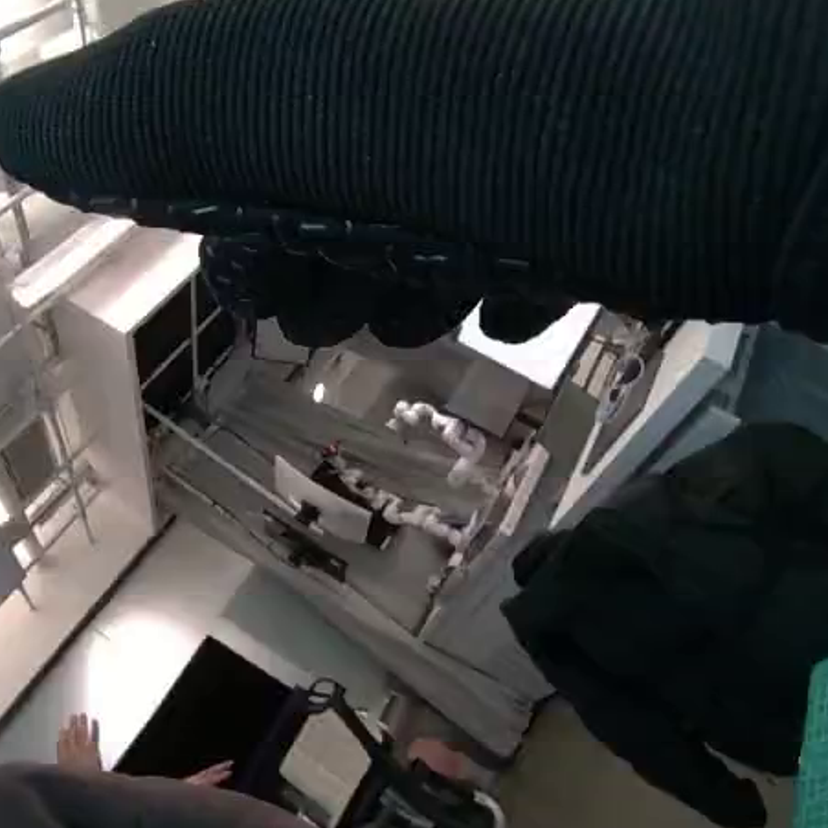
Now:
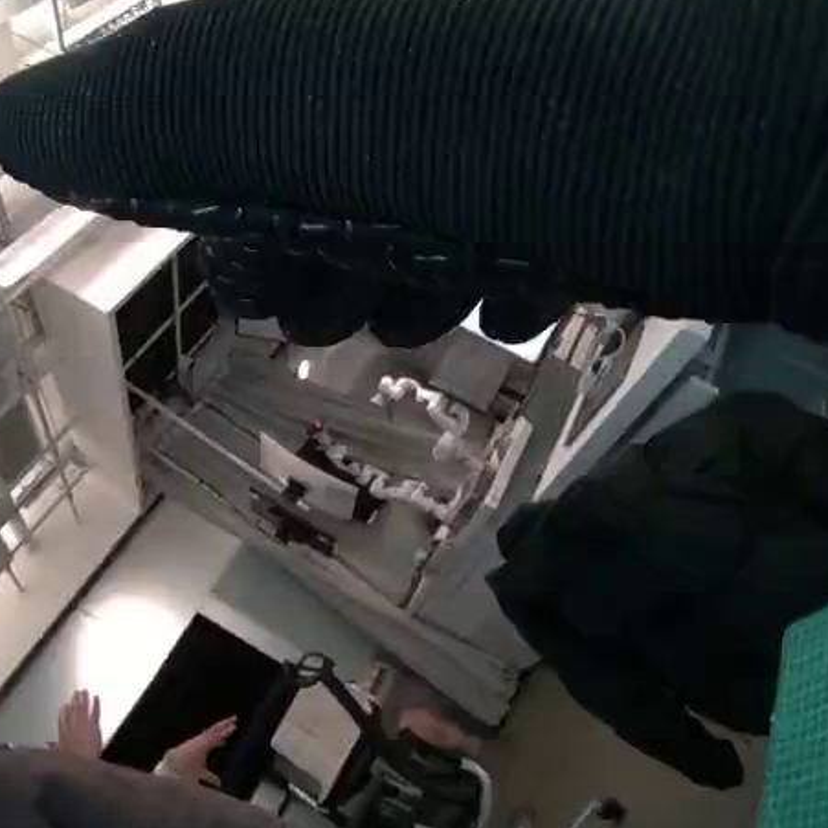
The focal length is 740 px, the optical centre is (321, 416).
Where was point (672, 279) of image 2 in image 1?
on the gripper
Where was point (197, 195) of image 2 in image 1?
on the gripper
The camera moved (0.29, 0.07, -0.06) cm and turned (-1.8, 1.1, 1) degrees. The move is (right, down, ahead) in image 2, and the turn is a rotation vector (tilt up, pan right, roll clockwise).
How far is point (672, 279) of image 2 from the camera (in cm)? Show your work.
Same point in image 1: it moves with the camera, so can't triangulate
Estimated depth ~ 6.1 cm
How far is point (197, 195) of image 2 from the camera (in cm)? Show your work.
Same point in image 1: it moves with the camera, so can't triangulate
Estimated depth ~ 7.6 cm
